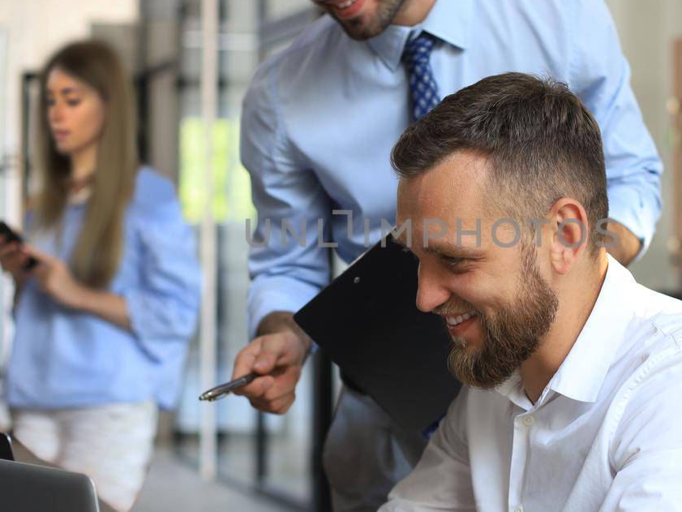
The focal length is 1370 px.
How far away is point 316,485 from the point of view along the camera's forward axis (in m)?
5.99

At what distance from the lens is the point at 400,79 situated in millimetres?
2060

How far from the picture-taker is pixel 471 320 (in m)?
1.40

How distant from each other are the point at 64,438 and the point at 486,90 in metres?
2.04

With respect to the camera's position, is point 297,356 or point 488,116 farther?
point 297,356

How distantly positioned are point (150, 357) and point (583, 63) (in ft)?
5.08

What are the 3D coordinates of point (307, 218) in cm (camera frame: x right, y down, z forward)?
(-5, -6, 221)

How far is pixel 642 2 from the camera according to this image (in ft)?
23.0

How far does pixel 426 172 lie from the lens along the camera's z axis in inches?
53.7

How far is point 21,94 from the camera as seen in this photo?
1100 cm

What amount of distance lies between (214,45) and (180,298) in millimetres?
4341

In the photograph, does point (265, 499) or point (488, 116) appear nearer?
point (488, 116)

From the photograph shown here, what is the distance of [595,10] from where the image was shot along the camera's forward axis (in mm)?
2055

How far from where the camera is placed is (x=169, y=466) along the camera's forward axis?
305 inches

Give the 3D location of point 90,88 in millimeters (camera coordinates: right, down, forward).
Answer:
(-600, -403, 3337)

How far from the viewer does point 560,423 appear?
4.71ft

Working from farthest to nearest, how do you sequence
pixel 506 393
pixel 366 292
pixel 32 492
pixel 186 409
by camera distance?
pixel 186 409 > pixel 366 292 > pixel 506 393 > pixel 32 492

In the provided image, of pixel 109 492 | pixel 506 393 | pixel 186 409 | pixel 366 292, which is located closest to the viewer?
pixel 506 393

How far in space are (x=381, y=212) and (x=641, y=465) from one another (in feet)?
2.96

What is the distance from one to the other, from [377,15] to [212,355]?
5.74 metres

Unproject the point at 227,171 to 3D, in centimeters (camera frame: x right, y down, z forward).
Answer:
(-60, -45, 735)

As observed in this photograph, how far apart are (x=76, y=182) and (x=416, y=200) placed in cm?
214

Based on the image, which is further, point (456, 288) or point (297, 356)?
point (297, 356)
